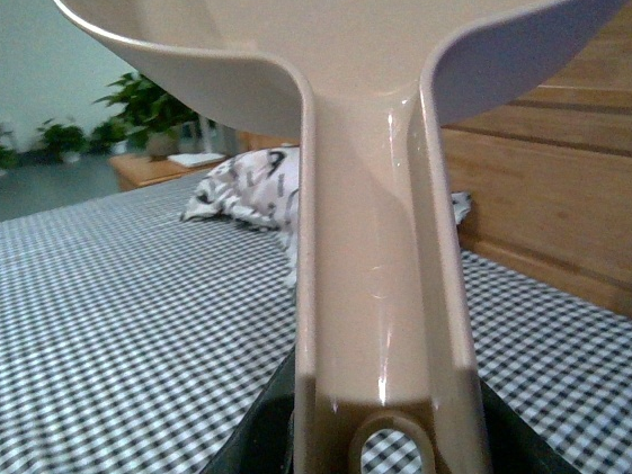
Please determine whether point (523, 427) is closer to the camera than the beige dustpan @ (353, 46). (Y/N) Y
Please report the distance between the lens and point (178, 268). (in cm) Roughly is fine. 91
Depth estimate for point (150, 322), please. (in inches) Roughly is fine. 29
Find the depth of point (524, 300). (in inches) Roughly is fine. 29
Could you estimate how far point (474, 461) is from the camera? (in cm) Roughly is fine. 7
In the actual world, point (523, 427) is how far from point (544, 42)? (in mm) 92
